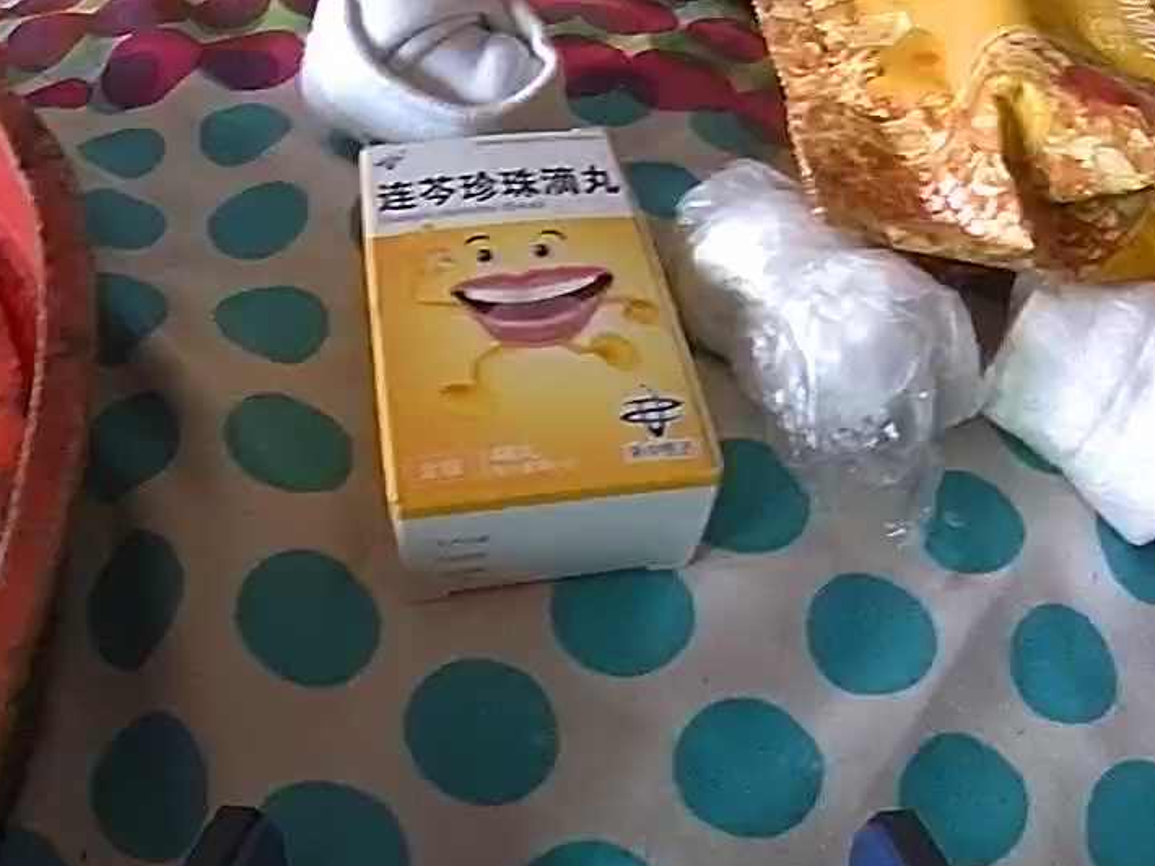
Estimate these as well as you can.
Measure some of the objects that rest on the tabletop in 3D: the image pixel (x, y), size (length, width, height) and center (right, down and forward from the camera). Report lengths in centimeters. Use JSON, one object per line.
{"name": "yellow medicine box", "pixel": [542, 409], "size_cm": [8.5, 5.0, 2.9], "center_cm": [-1.1, -1.5, 18.0]}

